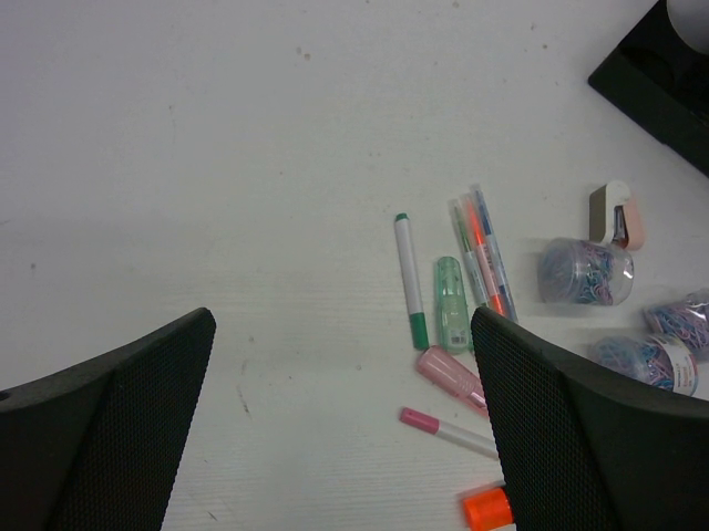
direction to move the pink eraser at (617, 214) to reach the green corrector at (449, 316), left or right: left
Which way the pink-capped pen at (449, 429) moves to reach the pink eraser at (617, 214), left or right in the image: right.
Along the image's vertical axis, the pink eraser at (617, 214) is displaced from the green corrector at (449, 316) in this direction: up.
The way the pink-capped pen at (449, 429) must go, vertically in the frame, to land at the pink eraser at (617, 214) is up.
